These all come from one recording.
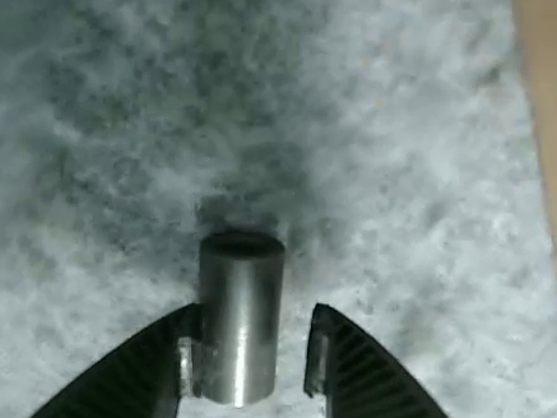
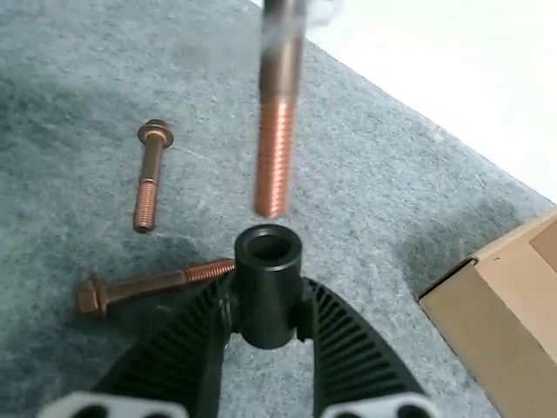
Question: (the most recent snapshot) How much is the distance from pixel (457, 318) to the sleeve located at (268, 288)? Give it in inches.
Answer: 6.2 inches

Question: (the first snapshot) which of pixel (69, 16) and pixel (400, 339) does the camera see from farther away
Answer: Pixel (400, 339)

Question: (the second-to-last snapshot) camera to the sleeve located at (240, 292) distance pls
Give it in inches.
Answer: 4.4 inches

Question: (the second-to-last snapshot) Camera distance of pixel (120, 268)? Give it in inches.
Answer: 4.8 inches

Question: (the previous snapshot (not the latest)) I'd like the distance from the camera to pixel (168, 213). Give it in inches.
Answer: 4.8 inches

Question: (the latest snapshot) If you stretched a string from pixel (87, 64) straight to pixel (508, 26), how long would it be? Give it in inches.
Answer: 13.2 inches

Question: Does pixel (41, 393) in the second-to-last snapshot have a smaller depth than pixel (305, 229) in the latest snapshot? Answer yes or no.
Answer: Yes

